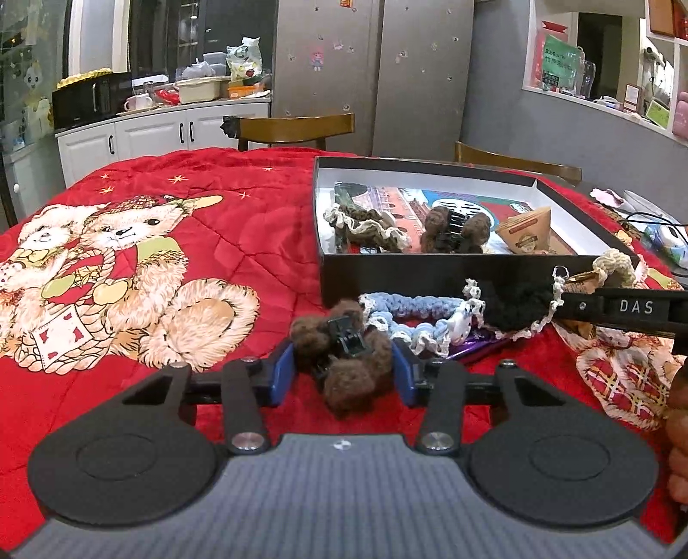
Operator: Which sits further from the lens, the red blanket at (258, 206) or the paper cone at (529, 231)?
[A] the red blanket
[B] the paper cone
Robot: A
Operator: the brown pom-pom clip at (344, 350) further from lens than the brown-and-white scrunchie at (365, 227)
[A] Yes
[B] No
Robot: B
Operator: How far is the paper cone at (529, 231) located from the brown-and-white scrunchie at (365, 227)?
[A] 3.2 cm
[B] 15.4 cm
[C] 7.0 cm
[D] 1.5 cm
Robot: B
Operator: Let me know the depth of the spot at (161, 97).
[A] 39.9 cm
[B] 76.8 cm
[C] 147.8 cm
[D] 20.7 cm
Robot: C
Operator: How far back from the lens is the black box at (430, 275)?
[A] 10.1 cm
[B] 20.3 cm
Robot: B
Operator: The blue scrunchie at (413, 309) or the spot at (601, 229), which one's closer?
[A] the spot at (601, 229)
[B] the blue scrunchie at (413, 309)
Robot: B
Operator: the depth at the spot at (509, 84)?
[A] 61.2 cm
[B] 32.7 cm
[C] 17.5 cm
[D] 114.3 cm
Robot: D
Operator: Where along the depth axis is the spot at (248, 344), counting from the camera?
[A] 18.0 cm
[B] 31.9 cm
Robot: A
